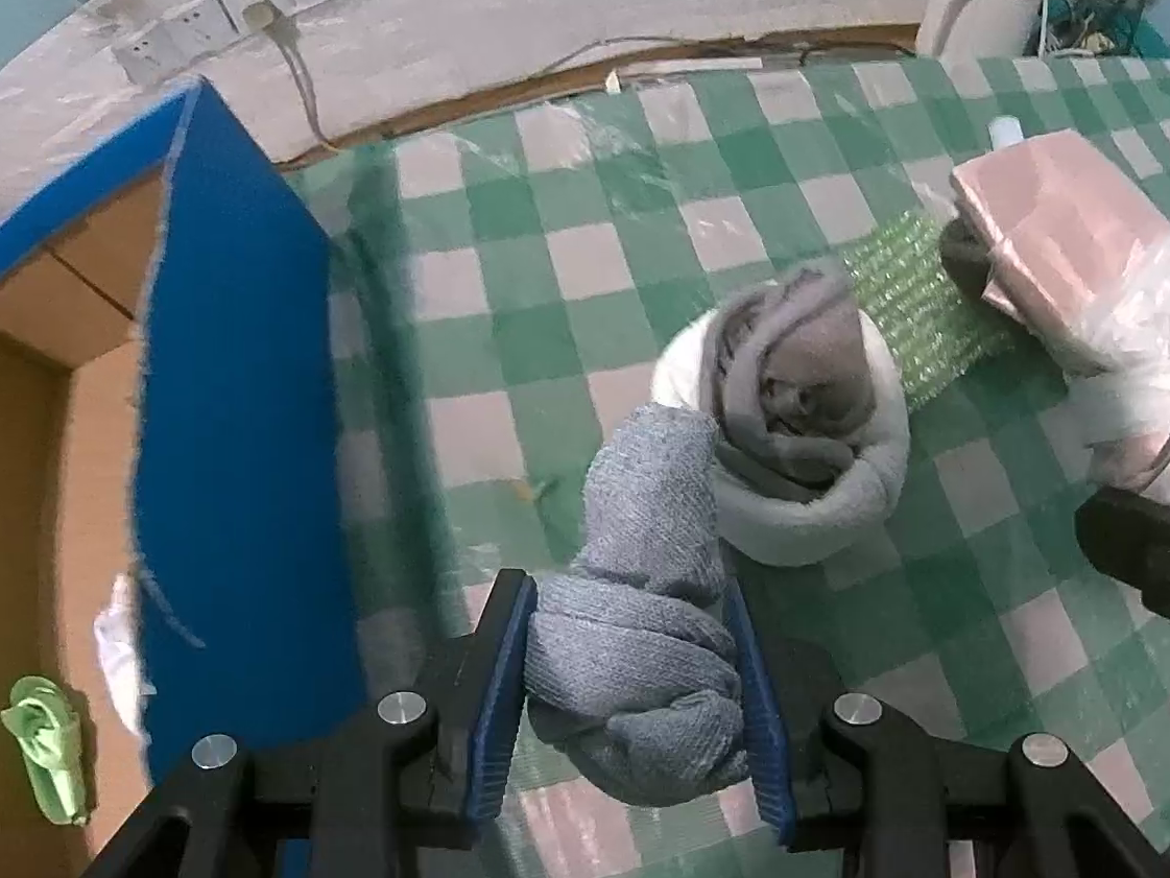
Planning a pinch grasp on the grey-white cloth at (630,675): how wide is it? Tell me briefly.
About 33 mm.
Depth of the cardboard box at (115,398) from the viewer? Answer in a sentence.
I'd estimate 261 mm.
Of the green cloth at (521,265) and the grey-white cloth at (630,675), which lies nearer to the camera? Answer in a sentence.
It looks like the grey-white cloth is nearer.
